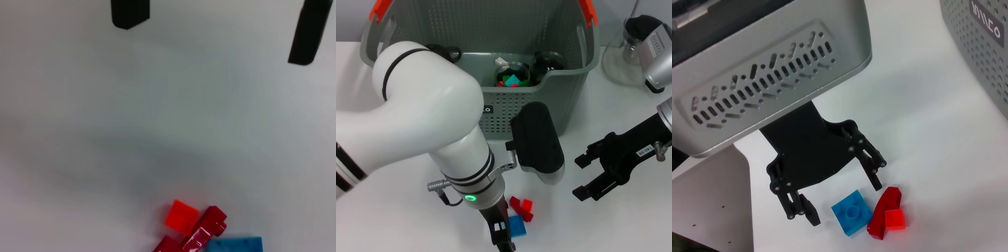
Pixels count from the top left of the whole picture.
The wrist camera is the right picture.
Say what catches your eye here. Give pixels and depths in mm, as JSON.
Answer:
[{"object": "dark red block", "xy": [882, 213], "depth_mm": 291}, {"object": "small bright red block", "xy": [896, 219], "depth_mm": 286}]

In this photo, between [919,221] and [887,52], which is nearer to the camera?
[919,221]

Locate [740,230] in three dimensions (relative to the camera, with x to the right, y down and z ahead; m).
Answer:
(-0.311, 0.312, 0.971)

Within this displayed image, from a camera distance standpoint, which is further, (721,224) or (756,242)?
(721,224)

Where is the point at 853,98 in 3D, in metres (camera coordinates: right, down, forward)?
(0.013, -0.037, 0.397)

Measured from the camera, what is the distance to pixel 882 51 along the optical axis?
1.390 ft

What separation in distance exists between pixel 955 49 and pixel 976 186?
172 mm

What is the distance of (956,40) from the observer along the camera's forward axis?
0.357m

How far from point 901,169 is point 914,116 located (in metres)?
0.064

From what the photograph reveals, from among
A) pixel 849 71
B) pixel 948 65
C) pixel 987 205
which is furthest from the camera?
pixel 948 65

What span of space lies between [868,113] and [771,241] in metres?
0.175

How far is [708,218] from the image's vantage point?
0.872 meters

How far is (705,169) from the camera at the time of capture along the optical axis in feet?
2.451

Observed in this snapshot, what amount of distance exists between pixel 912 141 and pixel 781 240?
16.9 cm

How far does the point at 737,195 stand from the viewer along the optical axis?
86.6 cm

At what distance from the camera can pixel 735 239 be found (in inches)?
38.90

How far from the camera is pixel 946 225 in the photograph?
27.7cm

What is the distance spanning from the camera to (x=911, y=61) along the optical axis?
395 mm
